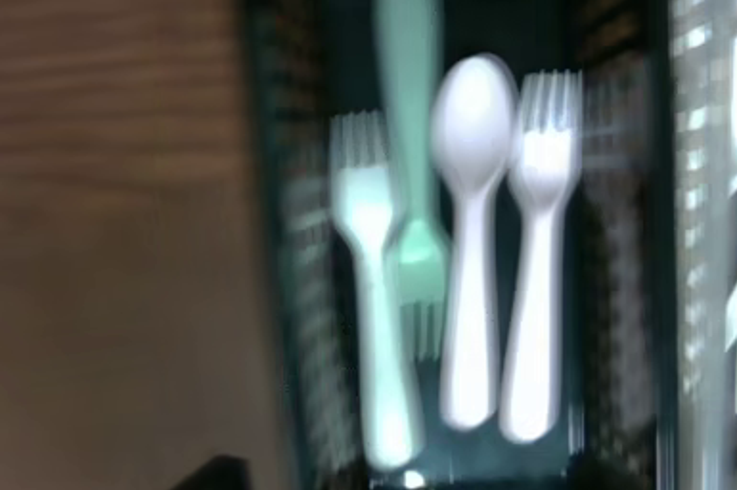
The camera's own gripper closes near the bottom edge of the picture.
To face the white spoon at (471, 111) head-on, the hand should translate 1.2 in to the right and 0.6 in up.
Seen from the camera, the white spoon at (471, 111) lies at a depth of 10.3 in.
